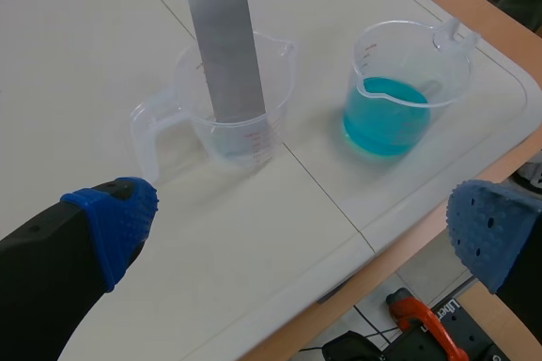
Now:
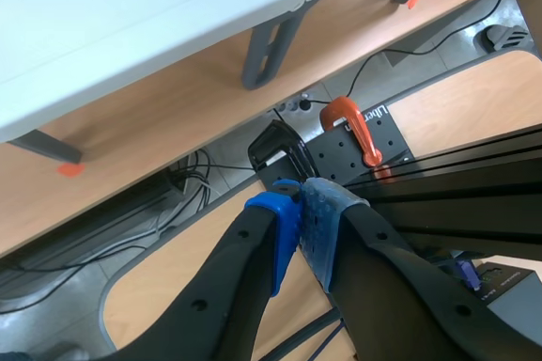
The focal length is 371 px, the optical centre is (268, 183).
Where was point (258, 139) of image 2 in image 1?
[333, 343]
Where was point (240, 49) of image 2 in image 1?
hidden
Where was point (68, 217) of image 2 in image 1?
out of view
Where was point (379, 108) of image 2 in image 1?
[450, 303]
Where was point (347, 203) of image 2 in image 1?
on the gripper
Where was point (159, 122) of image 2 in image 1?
hidden
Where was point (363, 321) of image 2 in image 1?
on the gripper
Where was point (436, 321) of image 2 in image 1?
on the gripper
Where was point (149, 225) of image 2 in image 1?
out of view
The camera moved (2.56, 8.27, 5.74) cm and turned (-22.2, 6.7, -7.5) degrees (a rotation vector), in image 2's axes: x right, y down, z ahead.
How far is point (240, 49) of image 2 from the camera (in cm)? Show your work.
Same point in image 1: hidden, so can't triangulate
Depth ≈ 47.2 cm
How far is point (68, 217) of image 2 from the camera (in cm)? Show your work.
Same point in image 1: out of view, so can't triangulate
Depth ≈ 43.2 cm
